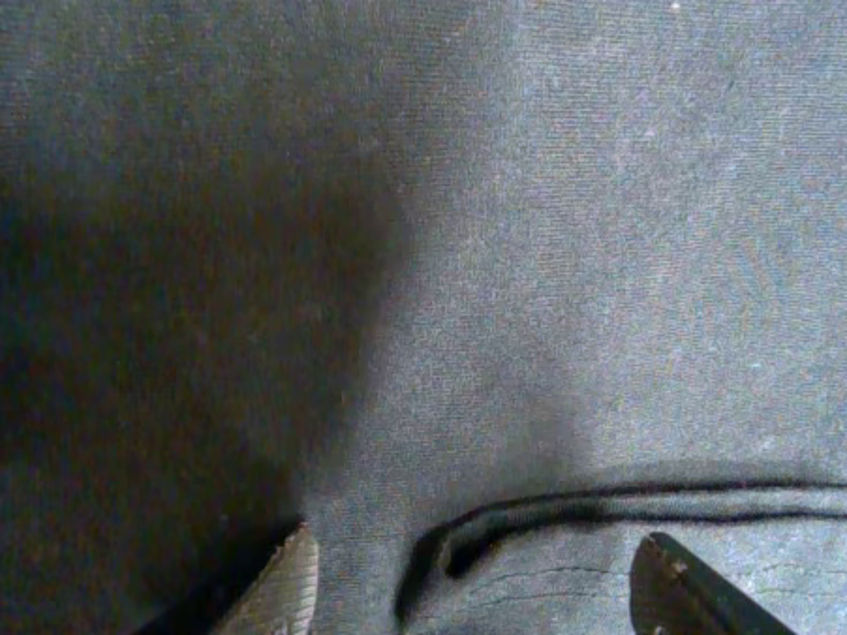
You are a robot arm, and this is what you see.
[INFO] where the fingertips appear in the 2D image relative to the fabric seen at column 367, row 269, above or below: below
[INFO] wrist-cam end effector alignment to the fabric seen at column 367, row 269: left 1.6 cm, then up 4.1 cm
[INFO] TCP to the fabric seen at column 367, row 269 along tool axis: 1.8 cm
